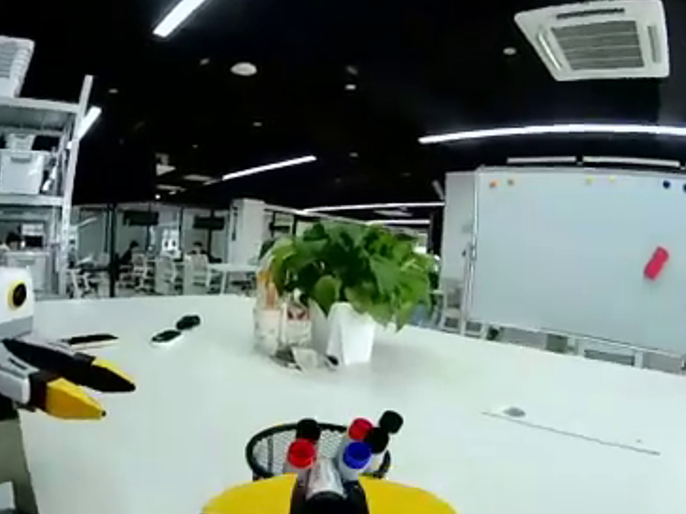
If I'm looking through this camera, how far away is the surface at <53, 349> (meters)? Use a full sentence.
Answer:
The surface at <53, 349> has a depth from the camera of 0.29 meters.
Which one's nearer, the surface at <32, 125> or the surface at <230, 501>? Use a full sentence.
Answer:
The nearer to the camera, of the surface at <32, 125> and the surface at <230, 501>, is the surface at <230, 501>.
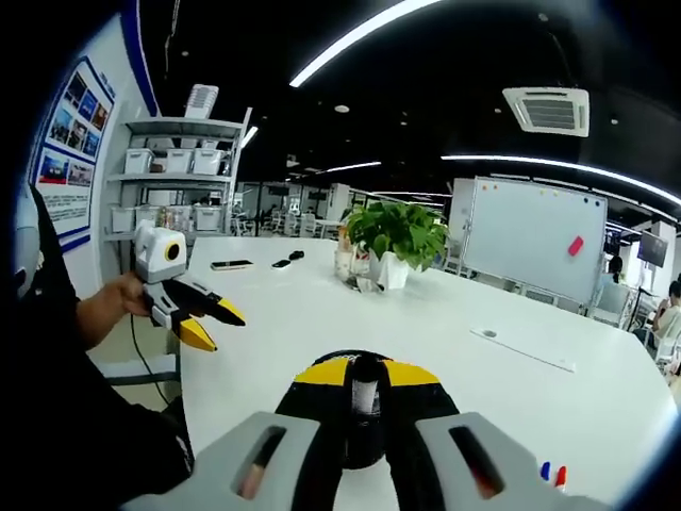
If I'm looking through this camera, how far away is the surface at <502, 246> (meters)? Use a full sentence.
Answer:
The surface at <502, 246> has a depth from the camera of 1.13 meters.
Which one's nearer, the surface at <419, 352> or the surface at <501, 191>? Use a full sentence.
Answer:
The nearer to the camera, of the surface at <419, 352> and the surface at <501, 191>, is the surface at <419, 352>.
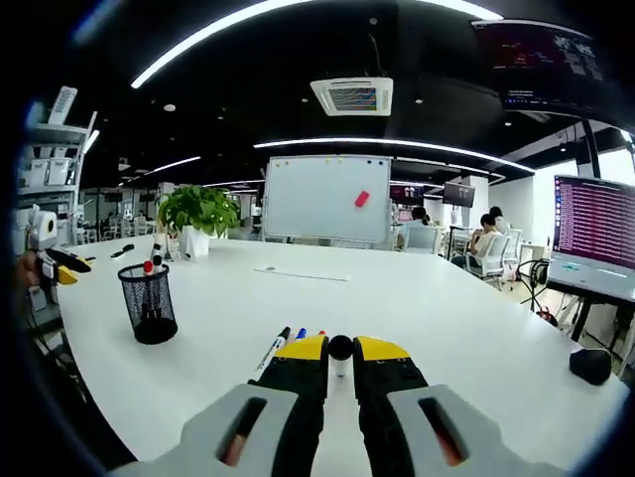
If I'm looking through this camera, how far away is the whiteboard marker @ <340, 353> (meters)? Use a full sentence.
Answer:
The whiteboard marker @ <340, 353> has a depth from the camera of 0.11 meters.
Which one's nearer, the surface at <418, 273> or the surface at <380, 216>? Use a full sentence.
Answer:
The nearer to the camera, of the surface at <418, 273> and the surface at <380, 216>, is the surface at <418, 273>.
